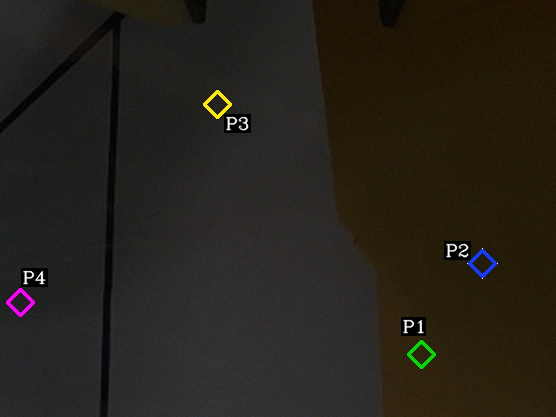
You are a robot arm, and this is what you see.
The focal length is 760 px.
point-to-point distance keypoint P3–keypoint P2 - 3in
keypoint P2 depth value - 3in
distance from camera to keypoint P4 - 8in
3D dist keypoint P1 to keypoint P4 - 6in
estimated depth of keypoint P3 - 6in
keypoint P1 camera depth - 3in
